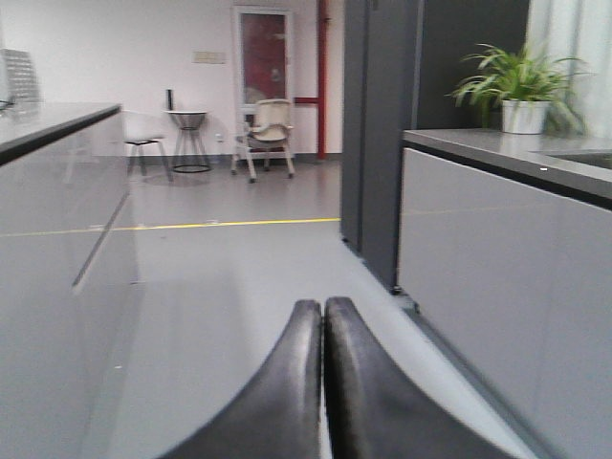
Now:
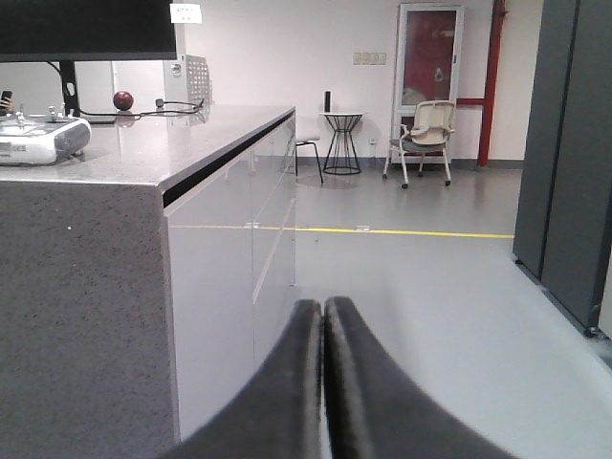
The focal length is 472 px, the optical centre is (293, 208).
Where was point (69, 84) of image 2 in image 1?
out of view
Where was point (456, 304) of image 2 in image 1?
[292, 282]
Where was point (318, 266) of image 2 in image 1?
[163, 263]
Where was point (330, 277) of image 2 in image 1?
[175, 272]
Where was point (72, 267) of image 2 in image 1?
out of view
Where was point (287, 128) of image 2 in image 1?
[111, 124]
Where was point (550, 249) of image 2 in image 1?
[366, 225]
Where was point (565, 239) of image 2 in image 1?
[375, 216]
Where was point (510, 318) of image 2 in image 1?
[335, 289]
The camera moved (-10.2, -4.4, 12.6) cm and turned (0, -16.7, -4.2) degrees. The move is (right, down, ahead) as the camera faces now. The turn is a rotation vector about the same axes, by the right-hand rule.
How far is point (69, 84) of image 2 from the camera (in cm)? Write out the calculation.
Match in image 1: out of view, so can't triangulate
Depth ≈ 142.2 cm
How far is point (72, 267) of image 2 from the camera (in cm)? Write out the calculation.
Match in image 1: out of view, so can't triangulate
Depth ≈ 65.1 cm
